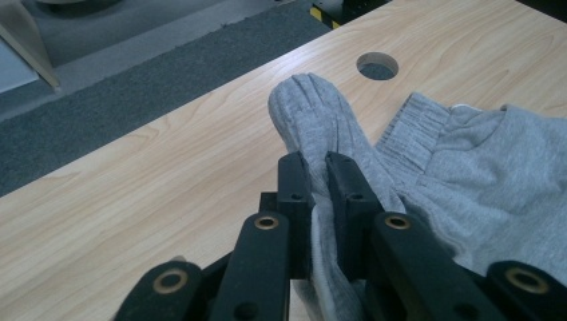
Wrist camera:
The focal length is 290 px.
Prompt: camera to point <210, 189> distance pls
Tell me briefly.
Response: 26.5 cm, roughly.

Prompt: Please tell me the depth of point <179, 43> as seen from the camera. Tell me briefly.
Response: It's about 130.5 cm away.

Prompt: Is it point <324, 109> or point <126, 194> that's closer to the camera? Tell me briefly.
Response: Point <324, 109> is nearer the lens.

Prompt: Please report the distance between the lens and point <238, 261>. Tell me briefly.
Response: Roughly 5.9 cm.

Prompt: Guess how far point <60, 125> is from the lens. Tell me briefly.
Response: The depth is 108.6 cm.

